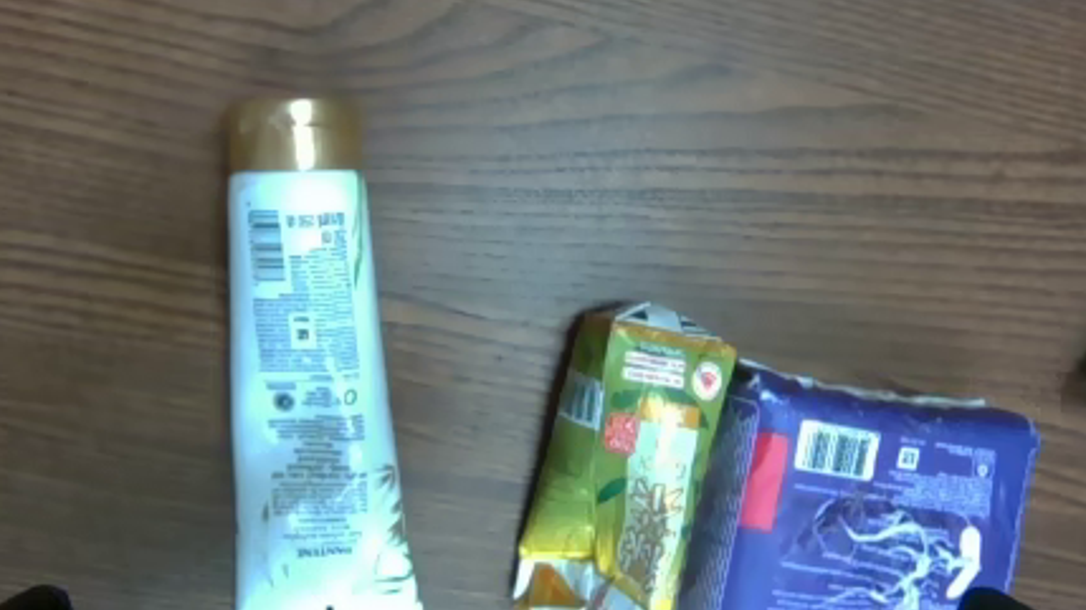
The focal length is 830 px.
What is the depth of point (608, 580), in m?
0.325
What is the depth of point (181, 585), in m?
0.338
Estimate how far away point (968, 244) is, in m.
0.376
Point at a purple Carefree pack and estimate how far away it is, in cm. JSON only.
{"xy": [867, 482], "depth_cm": 31.6}
